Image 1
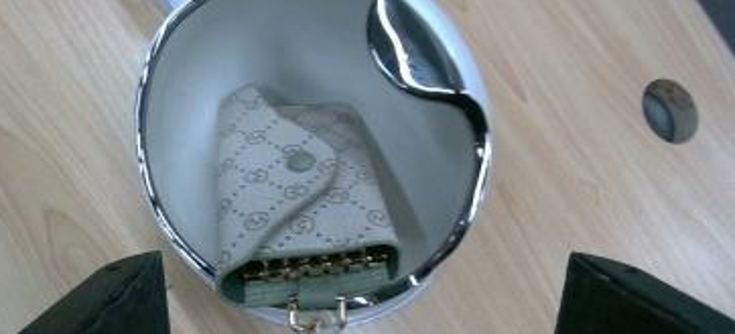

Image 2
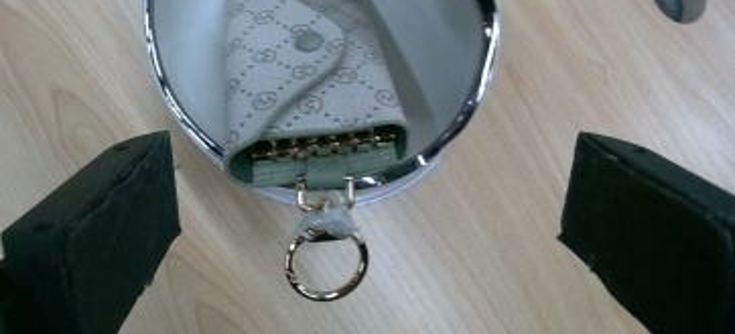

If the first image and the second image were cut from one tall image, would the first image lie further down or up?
up

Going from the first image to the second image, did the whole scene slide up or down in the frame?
up

